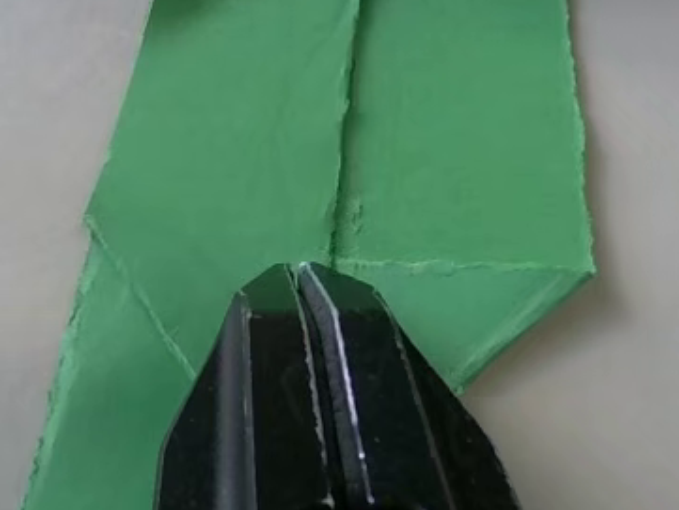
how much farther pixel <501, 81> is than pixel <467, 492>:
6.0cm
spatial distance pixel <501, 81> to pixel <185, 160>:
5.3cm
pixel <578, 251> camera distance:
11.1cm
